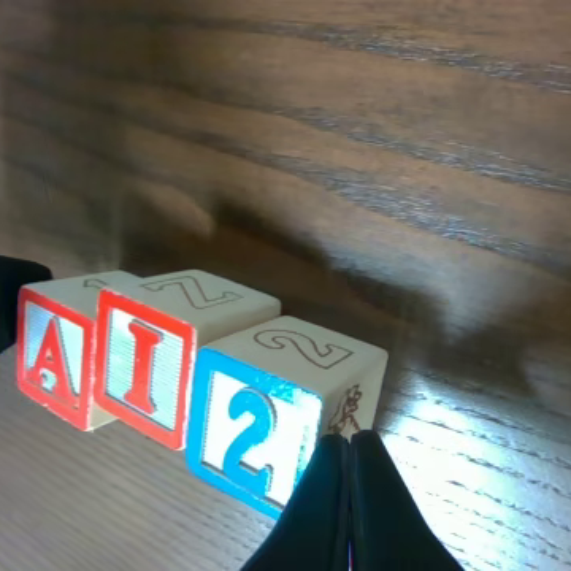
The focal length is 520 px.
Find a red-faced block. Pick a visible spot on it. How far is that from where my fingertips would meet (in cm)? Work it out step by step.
Where the fingertips would meet: pixel (341, 472), depth ≈ 9.5 cm
Red-faced block: pixel (59, 300), depth ≈ 12.3 cm
Ahead = object depth − fingertip depth = 12.3 − 9.5 = 2.8 cm
Right of the fingertips ≈ -6.8 cm
Down from the fingertips ≈ -3.1 cm
Straight-line distance = √(ahead² + right² + down²) = √(2.8² + (-6.8)² + (-3.1)²) = 8.0 cm
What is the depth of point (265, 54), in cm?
12.0
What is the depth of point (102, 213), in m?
0.154
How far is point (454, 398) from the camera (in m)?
0.111
